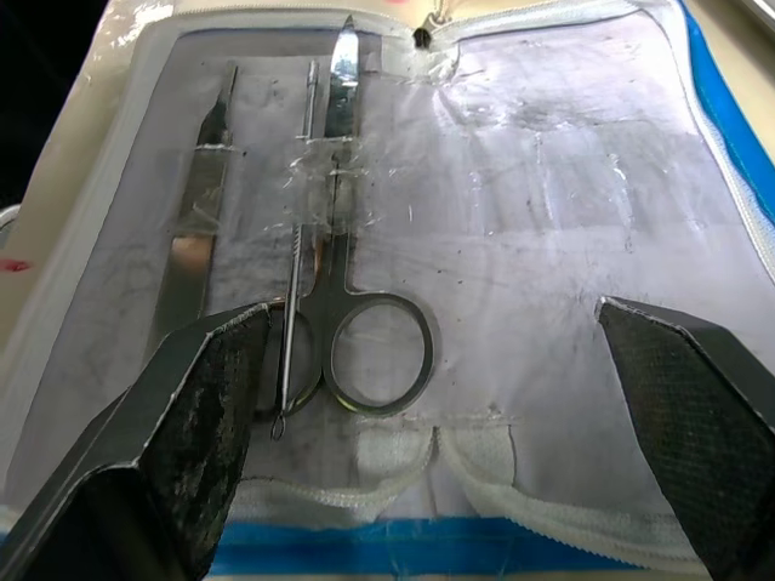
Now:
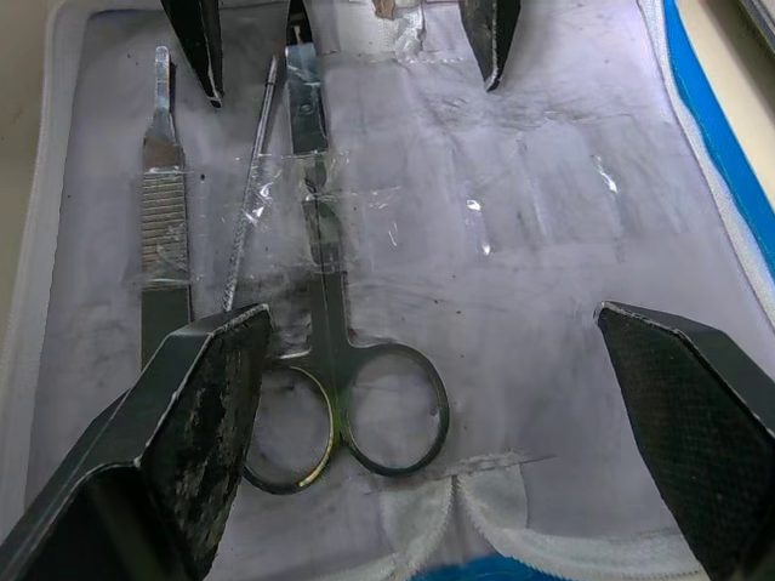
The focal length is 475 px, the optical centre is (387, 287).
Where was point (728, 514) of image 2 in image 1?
on the gripper
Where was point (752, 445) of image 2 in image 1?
on the gripper
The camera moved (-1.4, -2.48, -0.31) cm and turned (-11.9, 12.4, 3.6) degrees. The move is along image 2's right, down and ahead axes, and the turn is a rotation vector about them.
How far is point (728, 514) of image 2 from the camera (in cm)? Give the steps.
Same point in image 1: it moves with the camera, so can't triangulate
Depth by eye ≈ 6.3 cm
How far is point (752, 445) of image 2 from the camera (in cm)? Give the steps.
Same point in image 1: it moves with the camera, so can't triangulate
Depth by eye ≈ 5.8 cm
